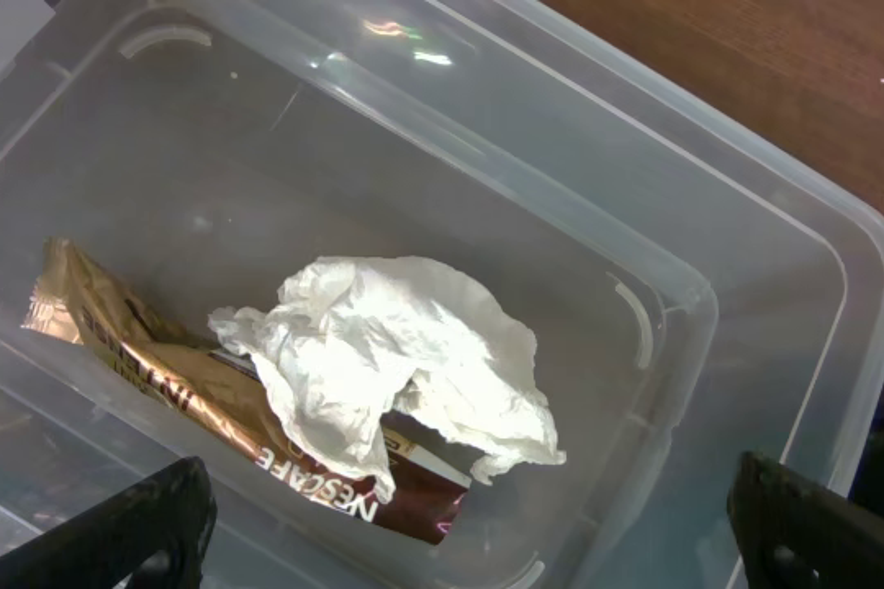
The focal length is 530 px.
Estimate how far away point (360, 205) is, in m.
0.238
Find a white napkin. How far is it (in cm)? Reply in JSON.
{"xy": [393, 368], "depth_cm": 17.2}
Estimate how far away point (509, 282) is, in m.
0.237
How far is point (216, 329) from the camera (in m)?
0.205
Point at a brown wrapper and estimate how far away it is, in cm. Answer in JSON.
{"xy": [131, 368], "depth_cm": 18.6}
